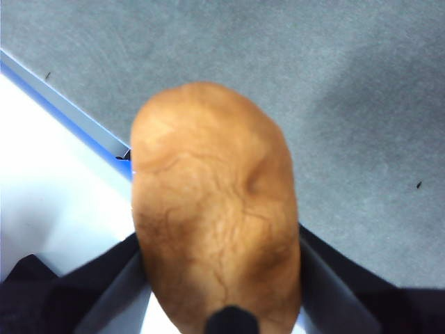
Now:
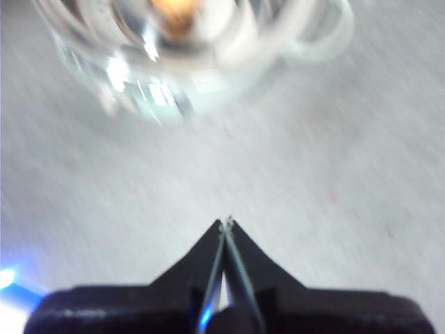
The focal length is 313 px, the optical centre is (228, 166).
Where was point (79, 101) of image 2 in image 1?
out of view
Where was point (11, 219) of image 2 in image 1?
[130, 76]
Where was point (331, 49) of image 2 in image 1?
out of view
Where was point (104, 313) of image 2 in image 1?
on the gripper
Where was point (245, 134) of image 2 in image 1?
out of view
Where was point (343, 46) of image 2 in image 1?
out of view
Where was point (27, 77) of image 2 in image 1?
out of view
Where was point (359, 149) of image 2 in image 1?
out of view
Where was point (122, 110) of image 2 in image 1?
out of view
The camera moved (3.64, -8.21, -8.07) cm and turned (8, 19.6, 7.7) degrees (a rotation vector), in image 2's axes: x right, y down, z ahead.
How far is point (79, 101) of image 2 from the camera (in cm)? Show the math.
Match in image 1: out of view, so can't triangulate
Estimated depth ~ 34.6 cm
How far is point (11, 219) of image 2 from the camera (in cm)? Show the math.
Match in image 1: (130, 76)
Lens distortion: small
With the camera's turn undone = (130, 76) rotated by (-8, -19.6, -7.7) degrees = (-13, 133)
Shift in y = 133 - 219 = -86 px
Pixels from centre = 133 - 166 = -33 px
Depth = (focal length * move down - pixels from centre * move ahead) / shift = (313 * (-8.21) - (-33) * (-8.07)) / (-86) = (-2569.73 - 266.31) / (-86) = -2836.04 / (-86) = 33.0 cm
